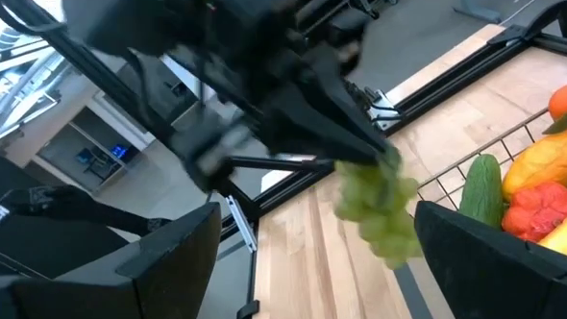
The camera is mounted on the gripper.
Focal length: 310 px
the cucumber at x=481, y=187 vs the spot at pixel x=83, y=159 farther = the spot at pixel x=83, y=159
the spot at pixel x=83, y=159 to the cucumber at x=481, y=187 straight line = 5.84 m
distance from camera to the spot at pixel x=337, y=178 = 0.73 m
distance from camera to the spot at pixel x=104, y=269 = 0.06 m
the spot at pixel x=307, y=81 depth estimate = 0.22 m
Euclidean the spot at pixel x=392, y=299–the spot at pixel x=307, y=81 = 0.37 m
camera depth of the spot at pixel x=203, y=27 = 0.22 m
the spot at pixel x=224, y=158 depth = 0.21 m
